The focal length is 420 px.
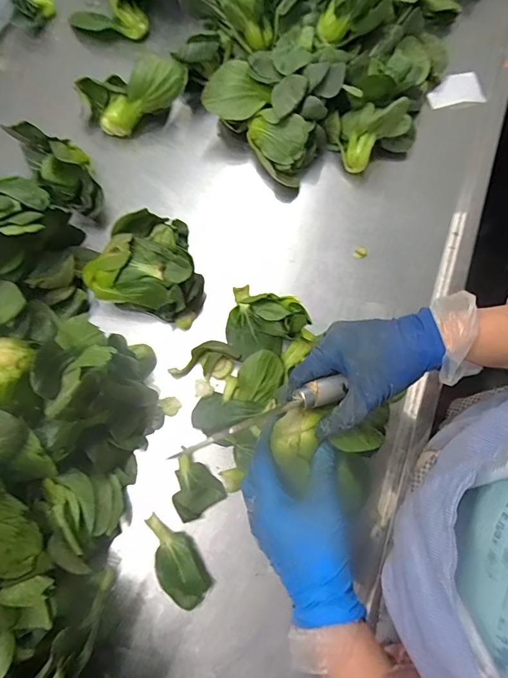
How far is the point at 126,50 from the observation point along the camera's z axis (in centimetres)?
64.1

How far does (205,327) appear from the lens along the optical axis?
0.55 metres

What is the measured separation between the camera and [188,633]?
406 millimetres

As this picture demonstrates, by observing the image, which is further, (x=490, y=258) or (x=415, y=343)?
(x=490, y=258)

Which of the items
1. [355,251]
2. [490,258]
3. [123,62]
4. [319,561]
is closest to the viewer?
[319,561]

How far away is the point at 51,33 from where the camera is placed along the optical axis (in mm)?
645

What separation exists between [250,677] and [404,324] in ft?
1.19

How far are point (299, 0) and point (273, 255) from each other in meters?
0.36

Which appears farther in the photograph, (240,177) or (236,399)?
(240,177)

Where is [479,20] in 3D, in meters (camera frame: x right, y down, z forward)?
(0.385, -0.543, 0.710)

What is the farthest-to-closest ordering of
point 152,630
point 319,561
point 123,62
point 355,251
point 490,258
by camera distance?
point 490,258
point 123,62
point 355,251
point 152,630
point 319,561

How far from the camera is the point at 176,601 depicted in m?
0.41

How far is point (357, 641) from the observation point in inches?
10.88

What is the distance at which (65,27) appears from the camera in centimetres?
64.7

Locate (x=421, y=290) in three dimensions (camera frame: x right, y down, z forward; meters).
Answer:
(0.216, -0.063, 0.536)

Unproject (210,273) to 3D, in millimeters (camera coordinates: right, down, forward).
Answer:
(-58, -88, 553)

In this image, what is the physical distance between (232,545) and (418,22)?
72.8cm

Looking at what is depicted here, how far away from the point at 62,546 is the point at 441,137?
69.0 cm

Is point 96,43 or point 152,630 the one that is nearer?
point 152,630

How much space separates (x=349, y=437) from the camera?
0.34 meters

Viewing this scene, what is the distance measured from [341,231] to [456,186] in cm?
18.0

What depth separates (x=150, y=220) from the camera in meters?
0.46

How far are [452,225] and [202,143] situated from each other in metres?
0.37
